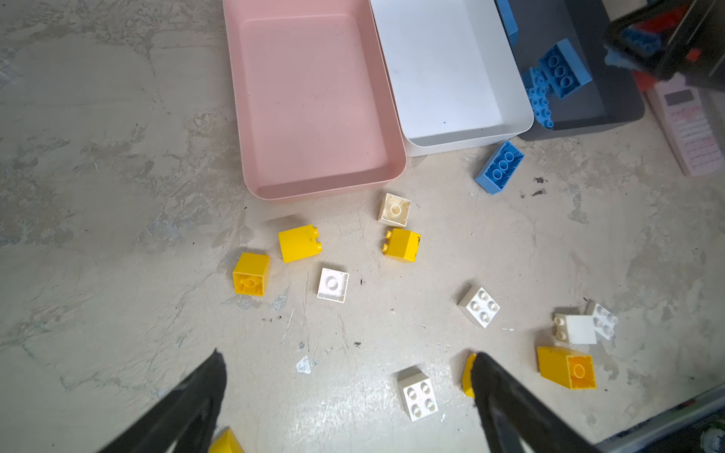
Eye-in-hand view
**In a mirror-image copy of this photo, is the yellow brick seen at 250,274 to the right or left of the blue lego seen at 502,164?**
right

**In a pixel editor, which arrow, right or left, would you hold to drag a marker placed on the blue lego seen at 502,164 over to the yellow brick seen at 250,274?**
left

